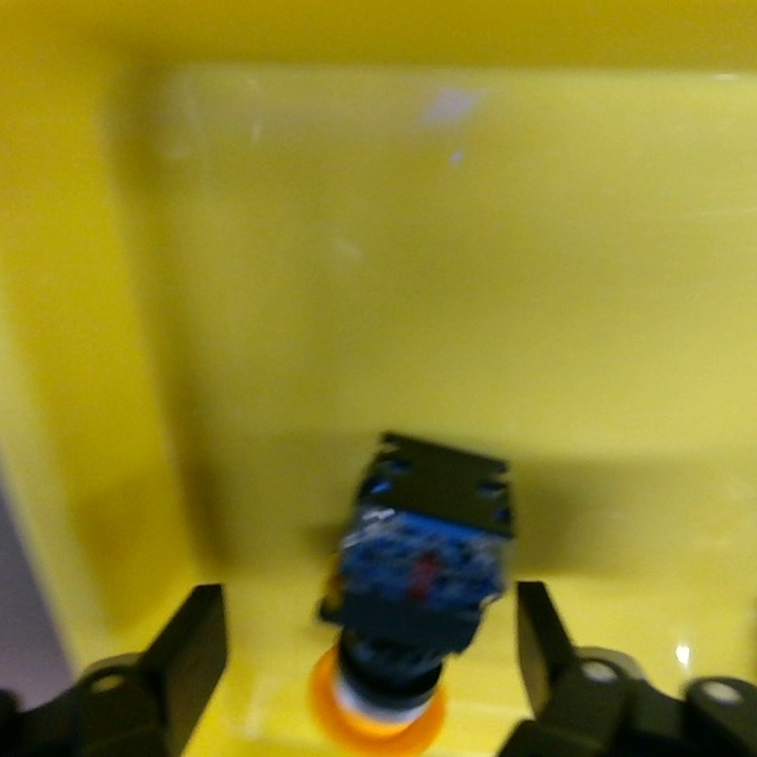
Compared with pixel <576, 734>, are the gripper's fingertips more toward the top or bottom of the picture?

top

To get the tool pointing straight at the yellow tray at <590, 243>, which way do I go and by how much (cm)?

right 4.7 cm, up 9.2 cm

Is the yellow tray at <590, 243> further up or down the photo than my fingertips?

up

